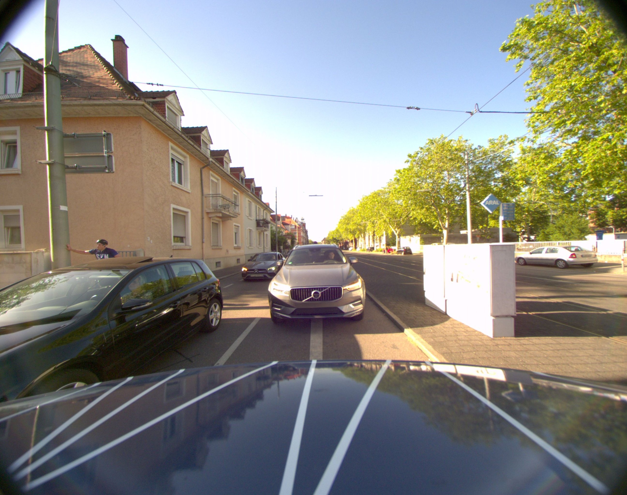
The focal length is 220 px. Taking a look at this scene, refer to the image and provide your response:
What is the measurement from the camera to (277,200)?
3868cm

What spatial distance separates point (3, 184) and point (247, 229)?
1521cm

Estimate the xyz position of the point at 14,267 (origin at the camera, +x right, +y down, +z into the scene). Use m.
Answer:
(-7.91, 0.47, 5.79)

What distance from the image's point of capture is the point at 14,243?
9.74 metres

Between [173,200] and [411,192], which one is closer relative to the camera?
[173,200]

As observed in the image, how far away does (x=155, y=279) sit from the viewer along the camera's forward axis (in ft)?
10.2

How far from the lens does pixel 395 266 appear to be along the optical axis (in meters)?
16.3

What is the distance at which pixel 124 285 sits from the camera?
103 inches

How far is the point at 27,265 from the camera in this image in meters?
5.76

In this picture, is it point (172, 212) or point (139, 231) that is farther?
point (172, 212)

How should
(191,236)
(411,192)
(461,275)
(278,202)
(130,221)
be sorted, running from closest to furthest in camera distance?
1. (461,275)
2. (130,221)
3. (191,236)
4. (411,192)
5. (278,202)

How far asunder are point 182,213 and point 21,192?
580 cm

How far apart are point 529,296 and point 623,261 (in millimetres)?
15513

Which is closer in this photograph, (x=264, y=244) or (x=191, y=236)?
(x=191, y=236)

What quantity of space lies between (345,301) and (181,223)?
11771 millimetres

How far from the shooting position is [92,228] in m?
9.23

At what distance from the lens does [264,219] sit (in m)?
27.2

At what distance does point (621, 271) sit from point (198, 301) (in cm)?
1932

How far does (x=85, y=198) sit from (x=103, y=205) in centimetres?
79

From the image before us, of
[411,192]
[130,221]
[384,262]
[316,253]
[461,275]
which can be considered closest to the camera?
[461,275]

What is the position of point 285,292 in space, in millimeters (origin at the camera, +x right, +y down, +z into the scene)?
(-515, 757, 3888)

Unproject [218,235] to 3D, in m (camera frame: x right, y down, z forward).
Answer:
(-7.28, -1.08, 16.72)

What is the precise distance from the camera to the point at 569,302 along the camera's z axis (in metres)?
5.64
